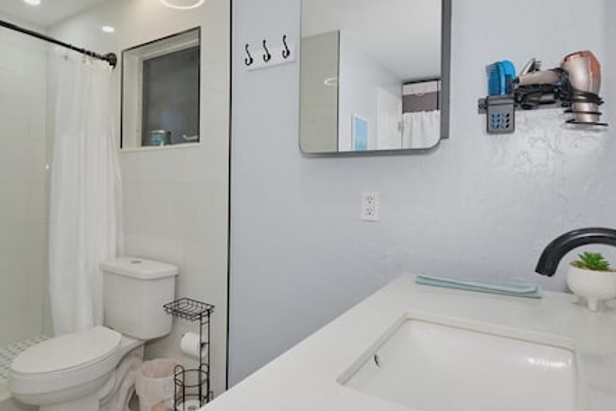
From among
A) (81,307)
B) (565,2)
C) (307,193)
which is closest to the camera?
(565,2)

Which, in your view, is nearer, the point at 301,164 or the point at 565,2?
the point at 565,2

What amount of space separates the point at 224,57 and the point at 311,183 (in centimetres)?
80

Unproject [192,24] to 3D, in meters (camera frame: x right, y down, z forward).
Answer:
(-0.62, -0.97, 1.96)

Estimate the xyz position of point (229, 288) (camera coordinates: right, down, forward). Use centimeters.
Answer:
(-39, 40, 186)

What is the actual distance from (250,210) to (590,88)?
1261 millimetres

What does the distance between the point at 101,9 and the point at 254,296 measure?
2.08m

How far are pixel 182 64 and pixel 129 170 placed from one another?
708mm

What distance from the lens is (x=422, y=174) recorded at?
1.44 m

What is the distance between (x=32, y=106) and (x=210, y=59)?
1.57 m

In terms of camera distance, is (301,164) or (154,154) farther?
(154,154)

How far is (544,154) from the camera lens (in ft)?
4.19

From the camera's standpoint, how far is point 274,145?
1.72m

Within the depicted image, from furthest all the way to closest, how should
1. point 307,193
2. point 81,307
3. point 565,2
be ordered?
point 81,307, point 307,193, point 565,2

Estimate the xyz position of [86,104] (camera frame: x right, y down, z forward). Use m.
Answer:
(-1.28, -0.58, 2.06)

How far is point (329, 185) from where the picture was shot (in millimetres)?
1605

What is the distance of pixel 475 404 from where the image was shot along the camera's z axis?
82 cm

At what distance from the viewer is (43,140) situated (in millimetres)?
2557

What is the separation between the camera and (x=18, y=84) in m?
2.40

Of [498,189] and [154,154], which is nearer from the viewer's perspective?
[498,189]

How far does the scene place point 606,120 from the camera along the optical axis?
1.21 m

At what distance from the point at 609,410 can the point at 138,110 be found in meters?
2.45

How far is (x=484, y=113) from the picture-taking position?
133 centimetres
